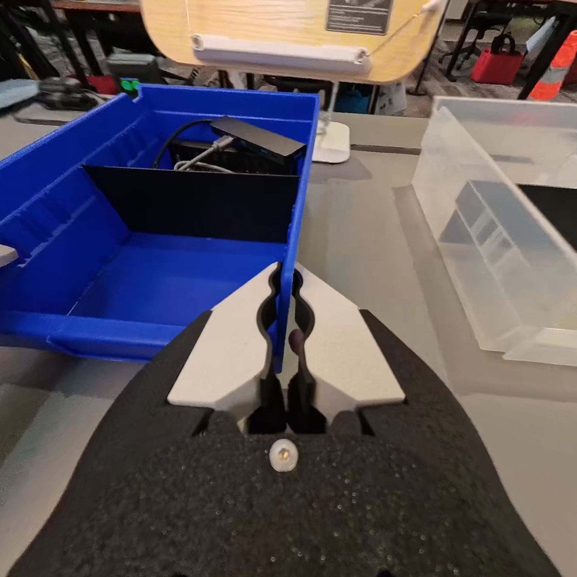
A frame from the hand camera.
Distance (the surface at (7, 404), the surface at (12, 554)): 9 cm
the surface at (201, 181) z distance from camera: 21 cm
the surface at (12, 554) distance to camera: 13 cm
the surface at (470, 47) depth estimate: 339 cm
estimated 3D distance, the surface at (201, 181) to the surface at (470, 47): 526 cm
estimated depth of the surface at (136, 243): 26 cm
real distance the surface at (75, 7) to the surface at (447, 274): 278 cm
